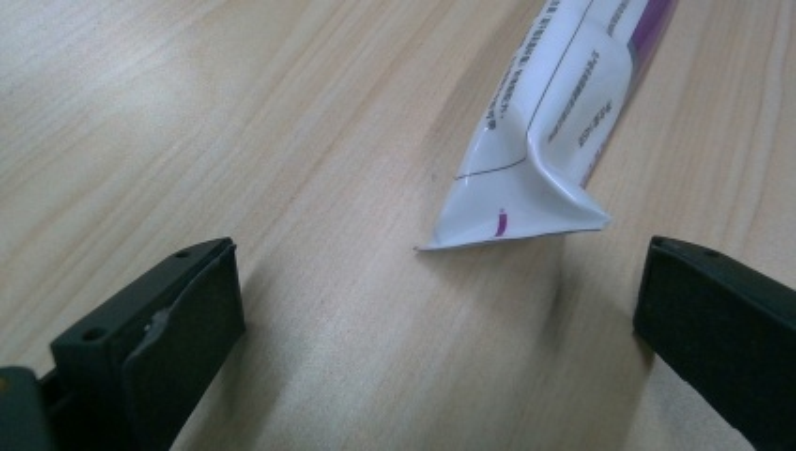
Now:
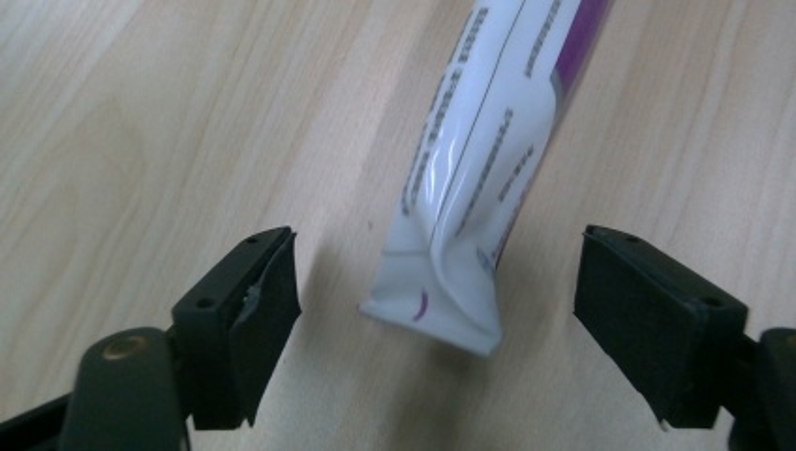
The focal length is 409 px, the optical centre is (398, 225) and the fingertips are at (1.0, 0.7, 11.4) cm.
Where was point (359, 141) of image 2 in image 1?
[429, 107]
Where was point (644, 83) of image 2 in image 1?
[703, 92]
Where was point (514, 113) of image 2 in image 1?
[600, 56]
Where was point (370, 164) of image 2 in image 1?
[439, 125]
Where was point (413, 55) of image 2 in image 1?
[485, 48]
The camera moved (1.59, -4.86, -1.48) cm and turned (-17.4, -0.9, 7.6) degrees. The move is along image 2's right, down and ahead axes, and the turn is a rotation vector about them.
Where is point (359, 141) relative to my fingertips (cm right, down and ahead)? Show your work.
Match in image 1: (429, 107)
Lens distortion: small
Corrected for the turn = (429, 107) rotated by (17.4, 0.9, -7.6) degrees = (413, -50)
Disparity in y = -50 - 141 = -191 px
Pixels from centre = -50 - 225 = -275 px
Depth = (focal length * move down - pixels from centre * move ahead) / disparity = (409 * (-4.86) - (-275) * (-1.48)) / (-191) = (-1987.74 - 407) / (-191) = -2394.74 / (-191) = 12.5 cm
Right of the camera = (x - centre x) * depth / focal length = (359 - 398) * 12.5 / 409 = -1.2 cm
Down from the camera = (y - centre y) * depth / focal length = (141 - 225) * 12.5 / 409 = -2.6 cm
Offset = (right, down, depth) - fingertips = (-1.2, -2.6, 12.5) - (1.0, 0.7, 11.4) = (-2.2, -3.3, 1.1) cm
Between the fingers? no
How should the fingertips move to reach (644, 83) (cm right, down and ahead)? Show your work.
Match in image 1: (703, 92)
Lens distortion: small
Corrected for the turn = (703, 92) rotated by (17.4, 0.9, -7.6) degrees = (738, -120)
Disparity in y = -120 - 83 = -203 px
Pixels from centre = -120 - 225 = -345 px
Depth = (focal length * move down - pixels from centre * move ahead) / disparity = (409 * (-4.86) - (-345) * (-1.48)) / (-203) = (-1987.74 - 510.6) / (-203) = -2498.34 / (-203) = 12.3 cm
Right of the camera = (x - centre x) * depth / focal length = (644 - 398) * 12.3 / 409 = 7.4 cm
Down from the camera = (y - centre y) * depth / focal length = (83 - 225) * 12.3 / 409 = -4.3 cm
Offset = (right, down, depth) - fingertips = (7.4, -4.3, 12.3) - (1.0, 0.7, 11.4) = (6.4, -5.0, 0.9) cm
Between the fingers? no
